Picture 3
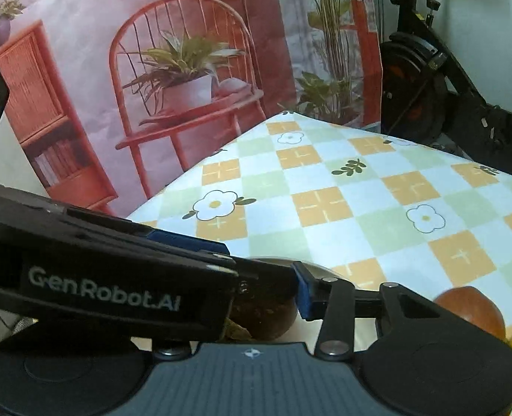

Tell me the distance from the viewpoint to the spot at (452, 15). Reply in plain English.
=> Depth: 73.3 centimetres.
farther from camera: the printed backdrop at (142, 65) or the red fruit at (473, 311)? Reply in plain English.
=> Farther: the printed backdrop
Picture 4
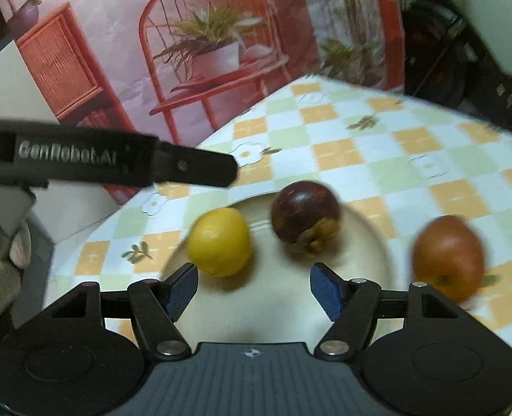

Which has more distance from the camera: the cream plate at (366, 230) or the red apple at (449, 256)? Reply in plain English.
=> It's the cream plate.
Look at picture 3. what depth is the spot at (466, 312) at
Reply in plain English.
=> 11.1 centimetres or so.
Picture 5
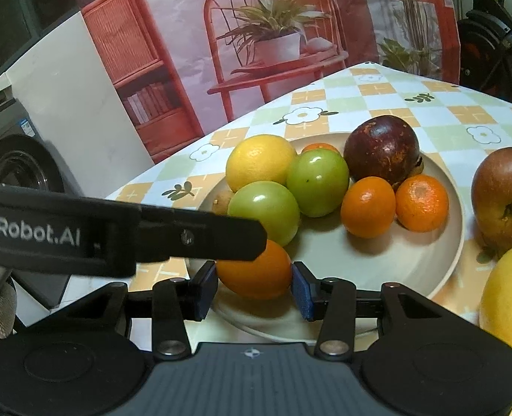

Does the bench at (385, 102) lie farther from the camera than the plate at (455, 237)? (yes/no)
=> Yes.
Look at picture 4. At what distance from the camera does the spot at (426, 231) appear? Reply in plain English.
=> Looks like 16.4 centimetres.
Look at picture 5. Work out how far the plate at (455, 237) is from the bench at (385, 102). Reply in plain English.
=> 25.7 centimetres or so.
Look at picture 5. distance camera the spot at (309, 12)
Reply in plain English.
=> Looks like 66.6 centimetres.
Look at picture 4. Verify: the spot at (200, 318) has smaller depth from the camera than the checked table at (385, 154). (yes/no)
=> Yes.
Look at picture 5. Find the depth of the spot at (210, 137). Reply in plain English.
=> I'd estimate 39.1 centimetres.
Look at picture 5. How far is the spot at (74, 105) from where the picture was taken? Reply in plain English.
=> 99.5 centimetres.
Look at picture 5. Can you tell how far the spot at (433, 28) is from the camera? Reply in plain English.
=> 67.6 centimetres.
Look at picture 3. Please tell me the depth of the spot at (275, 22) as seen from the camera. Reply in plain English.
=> I'd say 68.3 centimetres.
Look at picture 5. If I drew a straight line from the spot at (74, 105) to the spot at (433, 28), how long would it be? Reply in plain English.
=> Close to 150.4 centimetres.
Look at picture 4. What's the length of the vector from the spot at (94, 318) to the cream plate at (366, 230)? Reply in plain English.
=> About 20.0 centimetres.
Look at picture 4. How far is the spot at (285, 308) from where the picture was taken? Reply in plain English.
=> It's about 20.8 centimetres away.
